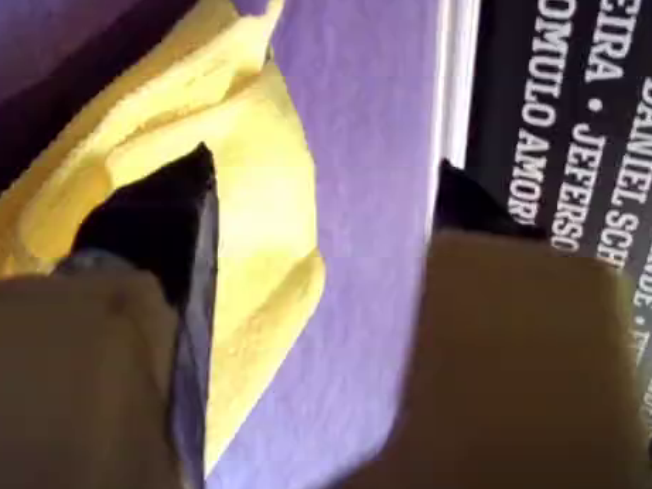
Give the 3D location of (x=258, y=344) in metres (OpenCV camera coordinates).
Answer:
(-0.025, 0.036, 0.273)

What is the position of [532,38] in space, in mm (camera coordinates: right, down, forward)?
(161, -160, 578)

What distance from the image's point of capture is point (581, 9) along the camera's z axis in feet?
1.795

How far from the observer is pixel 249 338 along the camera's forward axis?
26.9cm

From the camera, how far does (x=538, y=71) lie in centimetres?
59.5

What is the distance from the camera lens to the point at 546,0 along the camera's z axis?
21.77 inches

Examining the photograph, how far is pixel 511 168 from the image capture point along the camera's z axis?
67.2cm

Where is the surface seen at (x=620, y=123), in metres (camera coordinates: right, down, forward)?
(0.235, -0.097, 0.598)

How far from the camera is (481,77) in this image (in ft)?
2.032

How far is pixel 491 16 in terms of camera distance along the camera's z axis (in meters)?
0.578

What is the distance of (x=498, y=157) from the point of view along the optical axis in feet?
2.196

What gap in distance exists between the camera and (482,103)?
2.090 feet
